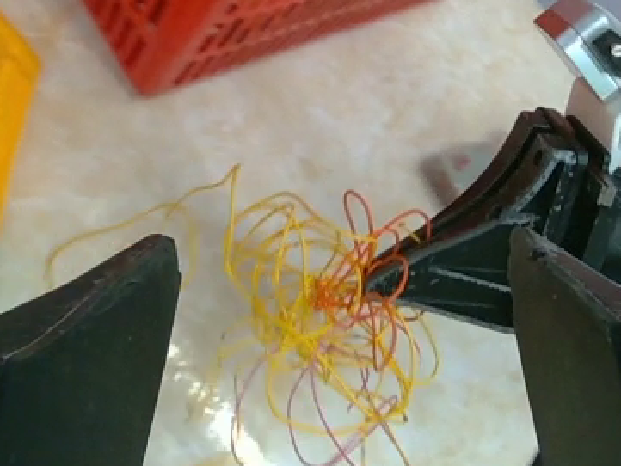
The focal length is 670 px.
**Please tell me the depth of the point at x=508, y=116 as seen from the camera.**
approx. 25.7 inches

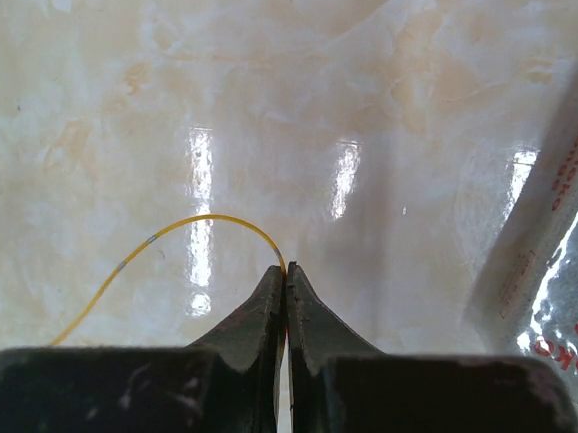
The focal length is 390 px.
**Please tell me the depth of the point at x=40, y=207 as seen from the camera.**
approx. 8.4 inches

